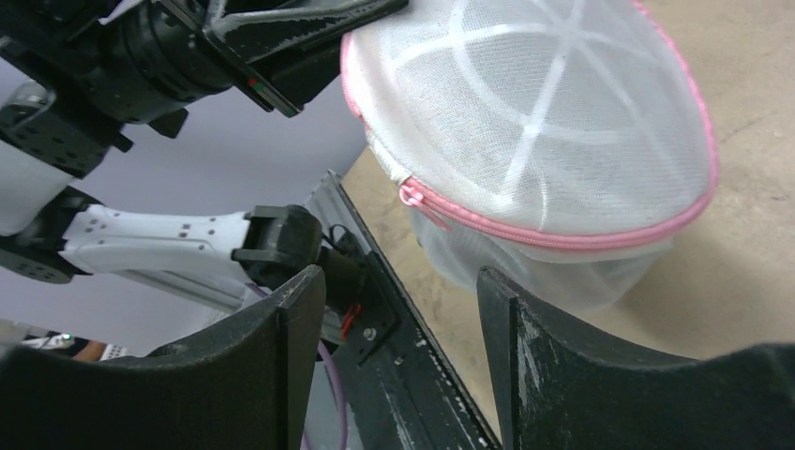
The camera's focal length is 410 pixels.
(1) How far to the left or right of where the gripper is pointing is the bag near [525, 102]?
(A) right by 4.5 cm (B) left by 4.5 cm
Solution: A
(2) Given the gripper's current pointing direction, how far ahead of the fingertips is the bag?
(A) 4.5 cm (B) 3.0 cm
Solution: A
